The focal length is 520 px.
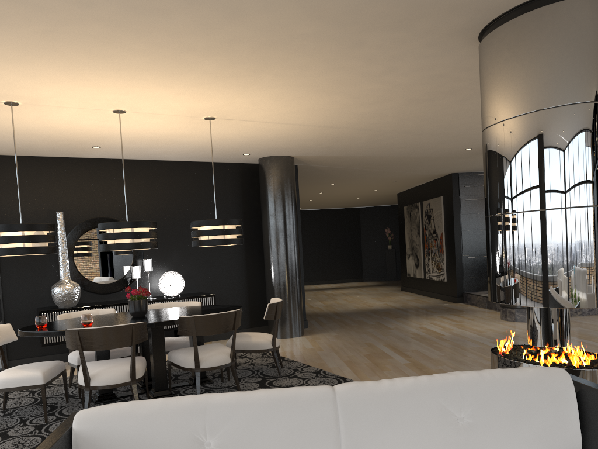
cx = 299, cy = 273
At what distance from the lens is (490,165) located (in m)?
3.47

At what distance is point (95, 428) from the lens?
1.83 m

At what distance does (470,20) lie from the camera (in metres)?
3.32

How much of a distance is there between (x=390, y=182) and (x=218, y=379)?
7.65 metres

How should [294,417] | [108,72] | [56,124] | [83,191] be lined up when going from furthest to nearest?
1. [83,191]
2. [56,124]
3. [108,72]
4. [294,417]

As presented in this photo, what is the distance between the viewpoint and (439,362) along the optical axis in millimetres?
5704

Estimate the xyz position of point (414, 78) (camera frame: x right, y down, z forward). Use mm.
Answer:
(992, -1674, 4410)

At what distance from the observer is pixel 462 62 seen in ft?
13.4

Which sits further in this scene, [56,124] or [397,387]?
[56,124]

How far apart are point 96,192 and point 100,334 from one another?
3569mm

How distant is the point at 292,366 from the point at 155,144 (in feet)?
10.6

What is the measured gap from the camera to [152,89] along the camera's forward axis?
4.33m

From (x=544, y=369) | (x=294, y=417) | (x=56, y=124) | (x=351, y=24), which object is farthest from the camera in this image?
(x=56, y=124)

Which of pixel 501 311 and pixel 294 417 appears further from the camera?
pixel 501 311

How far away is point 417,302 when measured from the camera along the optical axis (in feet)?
37.6

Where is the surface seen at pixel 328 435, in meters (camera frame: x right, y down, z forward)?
(0.11, 0.60, 1.90)

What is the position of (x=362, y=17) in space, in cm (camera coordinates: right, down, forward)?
(39, -158, 318)

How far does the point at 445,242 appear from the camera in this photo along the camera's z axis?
1133cm

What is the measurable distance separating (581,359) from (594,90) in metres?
1.58

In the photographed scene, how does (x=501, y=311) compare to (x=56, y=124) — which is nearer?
(x=56, y=124)

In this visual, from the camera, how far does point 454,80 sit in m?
4.54

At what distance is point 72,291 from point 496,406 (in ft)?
18.9

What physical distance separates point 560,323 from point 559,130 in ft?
3.96
